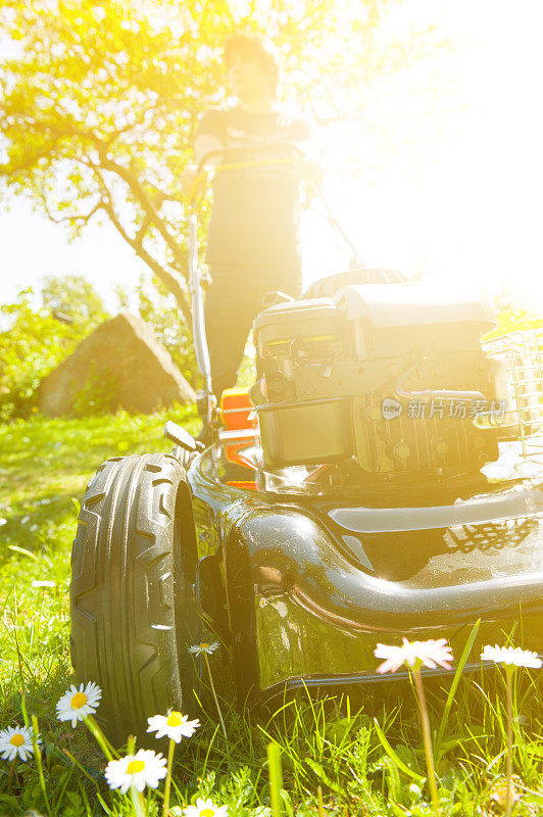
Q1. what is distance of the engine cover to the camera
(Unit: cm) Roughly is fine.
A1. Roughly 116 centimeters

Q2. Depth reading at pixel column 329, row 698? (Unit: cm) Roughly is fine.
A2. Roughly 107 centimeters

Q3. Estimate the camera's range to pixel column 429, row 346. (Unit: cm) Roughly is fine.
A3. Roughly 116 centimeters

